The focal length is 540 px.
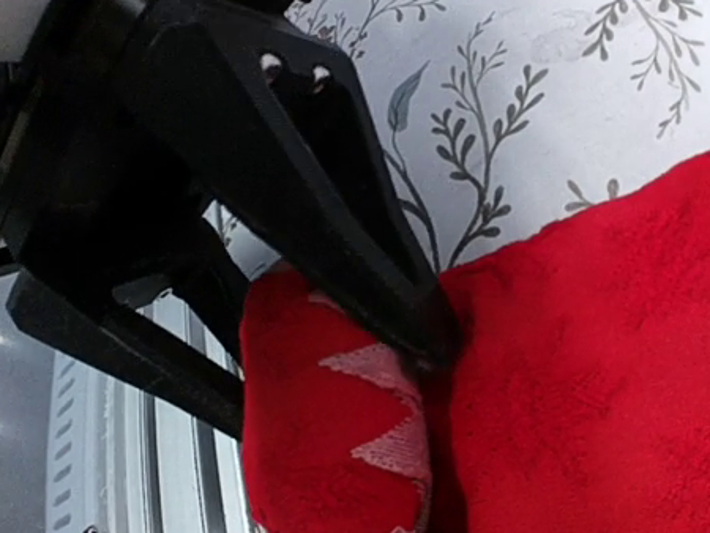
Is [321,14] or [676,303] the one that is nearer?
[676,303]

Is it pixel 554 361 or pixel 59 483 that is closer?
pixel 554 361

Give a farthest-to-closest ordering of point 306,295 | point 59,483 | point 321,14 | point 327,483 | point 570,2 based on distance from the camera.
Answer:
point 321,14 → point 59,483 → point 570,2 → point 306,295 → point 327,483

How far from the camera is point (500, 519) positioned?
0.079 metres

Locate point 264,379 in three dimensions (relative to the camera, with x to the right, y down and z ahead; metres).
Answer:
(-0.016, 0.020, 0.093)

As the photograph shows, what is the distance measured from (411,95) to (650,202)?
9.2 centimetres

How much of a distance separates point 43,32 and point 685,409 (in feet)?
0.417

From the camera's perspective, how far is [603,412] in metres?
0.078

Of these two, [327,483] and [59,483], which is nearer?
[327,483]

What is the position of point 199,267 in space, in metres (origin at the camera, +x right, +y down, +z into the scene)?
(-0.043, 0.000, 0.144)

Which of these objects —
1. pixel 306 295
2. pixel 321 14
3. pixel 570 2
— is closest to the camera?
pixel 306 295

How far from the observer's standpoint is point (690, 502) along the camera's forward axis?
63mm

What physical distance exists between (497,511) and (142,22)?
9.8cm

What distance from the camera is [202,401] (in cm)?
11.0

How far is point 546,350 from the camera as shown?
0.091 meters

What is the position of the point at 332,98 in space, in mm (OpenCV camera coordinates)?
(-5, -38, 119)

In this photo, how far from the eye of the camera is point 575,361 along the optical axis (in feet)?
0.284

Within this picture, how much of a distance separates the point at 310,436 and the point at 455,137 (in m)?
0.094

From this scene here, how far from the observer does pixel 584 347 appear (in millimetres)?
87

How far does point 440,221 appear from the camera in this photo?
0.135 m

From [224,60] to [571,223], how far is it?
0.072 m

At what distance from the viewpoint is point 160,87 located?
0.259ft

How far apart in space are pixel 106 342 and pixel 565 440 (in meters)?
0.092
